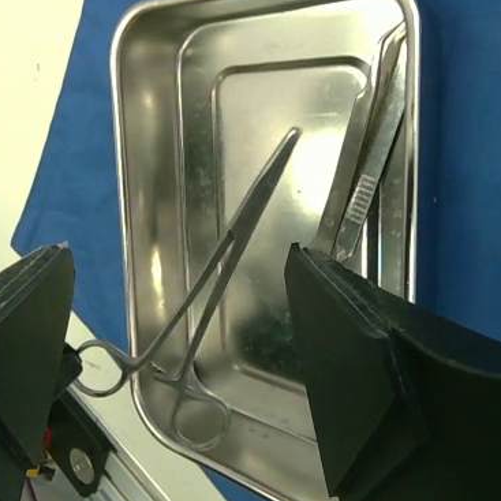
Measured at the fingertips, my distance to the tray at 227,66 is 164 mm.
